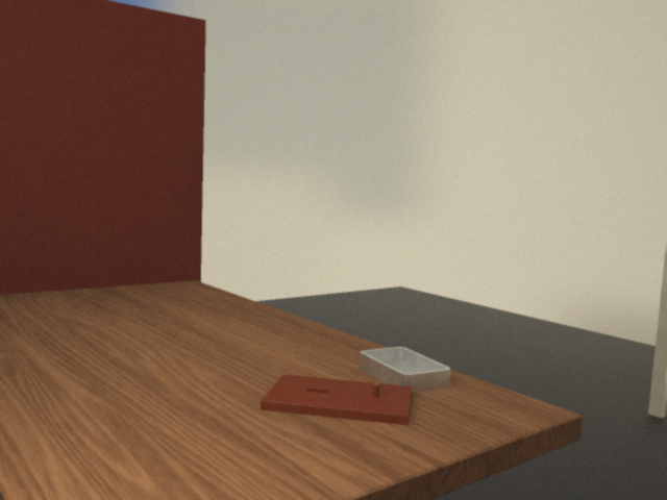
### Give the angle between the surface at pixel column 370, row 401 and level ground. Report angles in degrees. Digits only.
1

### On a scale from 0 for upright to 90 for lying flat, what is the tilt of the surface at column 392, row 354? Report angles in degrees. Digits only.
2

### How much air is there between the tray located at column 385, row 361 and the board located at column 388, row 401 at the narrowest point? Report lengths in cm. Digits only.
0.6

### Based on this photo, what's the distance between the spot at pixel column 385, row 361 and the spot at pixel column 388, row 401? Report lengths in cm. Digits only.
16.5

